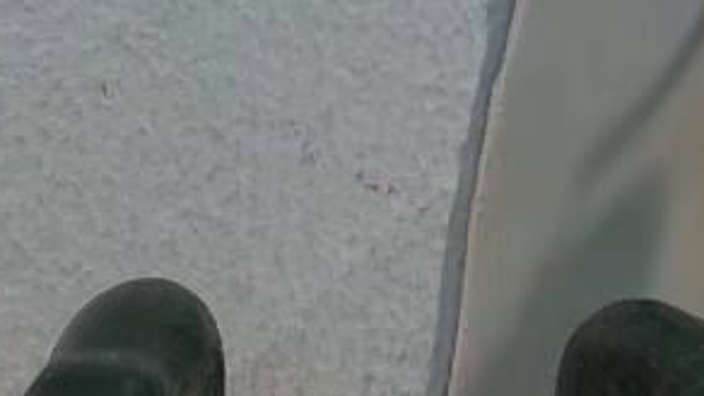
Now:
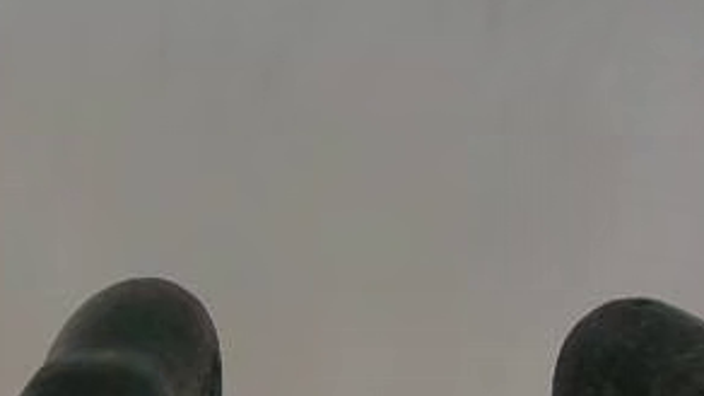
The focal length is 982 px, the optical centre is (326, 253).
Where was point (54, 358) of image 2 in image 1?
on the gripper
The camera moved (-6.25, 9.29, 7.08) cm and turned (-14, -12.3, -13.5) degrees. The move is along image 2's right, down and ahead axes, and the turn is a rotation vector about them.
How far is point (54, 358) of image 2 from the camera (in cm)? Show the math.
Same point in image 1: it moves with the camera, so can't triangulate
Depth ≈ 8.2 cm
